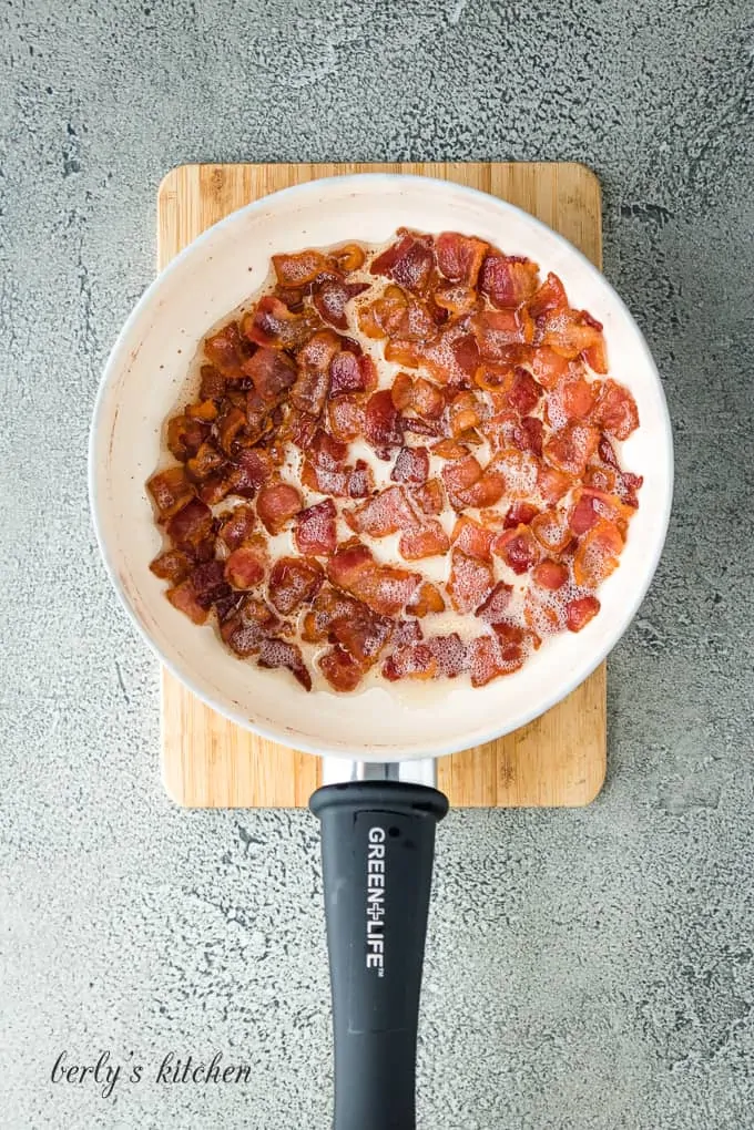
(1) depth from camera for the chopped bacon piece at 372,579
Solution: ~74.0 cm
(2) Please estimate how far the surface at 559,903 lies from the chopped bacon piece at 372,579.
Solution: ~17.9 cm
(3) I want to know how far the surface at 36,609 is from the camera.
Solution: ~77.3 cm
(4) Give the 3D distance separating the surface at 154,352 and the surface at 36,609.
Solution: ~14.1 cm
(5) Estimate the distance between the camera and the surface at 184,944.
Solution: ~77.6 cm
